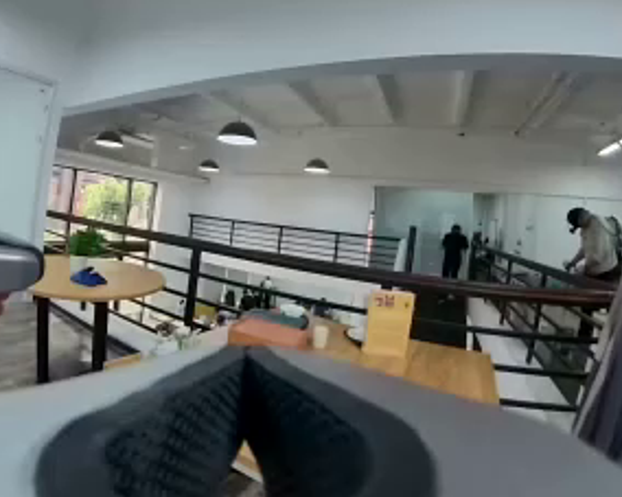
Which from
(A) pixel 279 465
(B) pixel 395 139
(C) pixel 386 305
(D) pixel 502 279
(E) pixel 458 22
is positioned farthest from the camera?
(B) pixel 395 139

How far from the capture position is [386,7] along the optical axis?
1.636 m

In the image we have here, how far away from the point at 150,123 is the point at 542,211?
8144 mm

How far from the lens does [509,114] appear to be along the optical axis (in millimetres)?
5442

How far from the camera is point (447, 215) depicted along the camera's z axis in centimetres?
690.7

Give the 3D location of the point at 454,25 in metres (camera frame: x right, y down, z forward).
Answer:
(0.850, -1.179, 1.524)

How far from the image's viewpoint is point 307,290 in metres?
5.998

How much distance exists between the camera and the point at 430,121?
6.236 metres

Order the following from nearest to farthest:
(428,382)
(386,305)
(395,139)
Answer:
(428,382)
(386,305)
(395,139)

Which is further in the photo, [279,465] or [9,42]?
[9,42]

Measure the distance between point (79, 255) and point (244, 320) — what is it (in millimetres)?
1173

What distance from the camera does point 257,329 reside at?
116.5 cm

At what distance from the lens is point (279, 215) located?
753.5 cm

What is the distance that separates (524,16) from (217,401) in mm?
2174

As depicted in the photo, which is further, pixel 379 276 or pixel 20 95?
pixel 20 95

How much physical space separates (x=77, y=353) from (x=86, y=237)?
4.213 ft

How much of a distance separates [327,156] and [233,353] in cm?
724.3

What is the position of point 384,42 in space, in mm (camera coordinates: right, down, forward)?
(463, -1149, 1656)

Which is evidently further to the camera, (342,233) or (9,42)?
(342,233)

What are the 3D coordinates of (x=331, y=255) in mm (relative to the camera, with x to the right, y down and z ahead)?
(457, 149, 7310)

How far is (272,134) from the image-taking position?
7218 millimetres

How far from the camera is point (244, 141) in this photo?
383.8cm

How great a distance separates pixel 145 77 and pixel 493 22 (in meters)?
2.580
